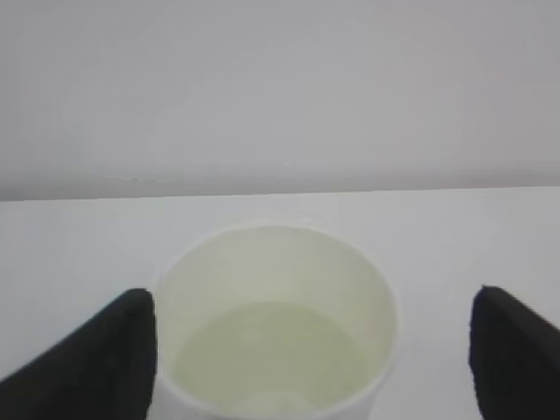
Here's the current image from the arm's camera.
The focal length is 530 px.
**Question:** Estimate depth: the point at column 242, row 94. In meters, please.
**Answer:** 0.41 m

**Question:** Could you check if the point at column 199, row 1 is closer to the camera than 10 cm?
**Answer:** nope

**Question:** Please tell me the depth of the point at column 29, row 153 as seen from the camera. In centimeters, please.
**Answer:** 43 cm

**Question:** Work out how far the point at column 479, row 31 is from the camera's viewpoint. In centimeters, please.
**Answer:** 39 cm

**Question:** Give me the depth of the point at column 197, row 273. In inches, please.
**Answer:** 8 in

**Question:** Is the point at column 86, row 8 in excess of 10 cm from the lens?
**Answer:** yep

